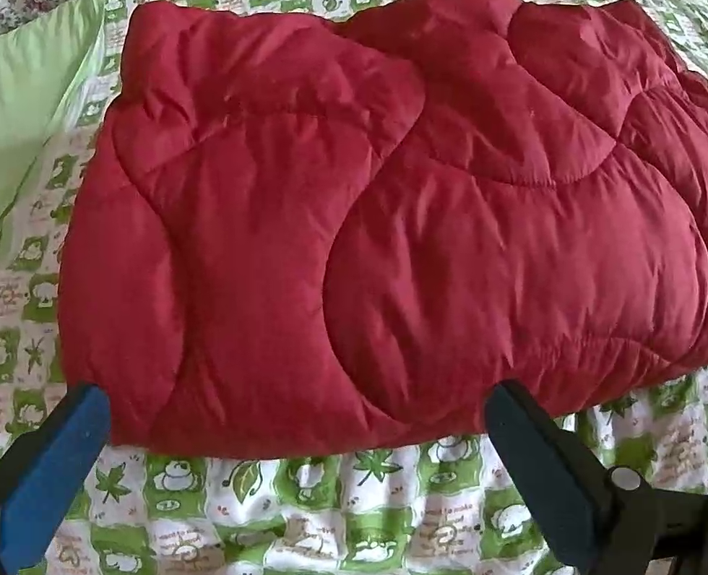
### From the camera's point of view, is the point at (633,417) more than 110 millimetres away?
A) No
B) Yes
B)

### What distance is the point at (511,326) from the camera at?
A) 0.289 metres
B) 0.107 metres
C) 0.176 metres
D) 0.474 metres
C)

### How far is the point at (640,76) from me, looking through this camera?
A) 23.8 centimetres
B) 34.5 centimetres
A)

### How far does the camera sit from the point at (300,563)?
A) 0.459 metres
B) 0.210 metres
B)

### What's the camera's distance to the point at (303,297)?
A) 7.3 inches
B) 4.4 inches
A)

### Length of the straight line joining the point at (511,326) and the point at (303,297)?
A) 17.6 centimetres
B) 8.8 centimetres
B)

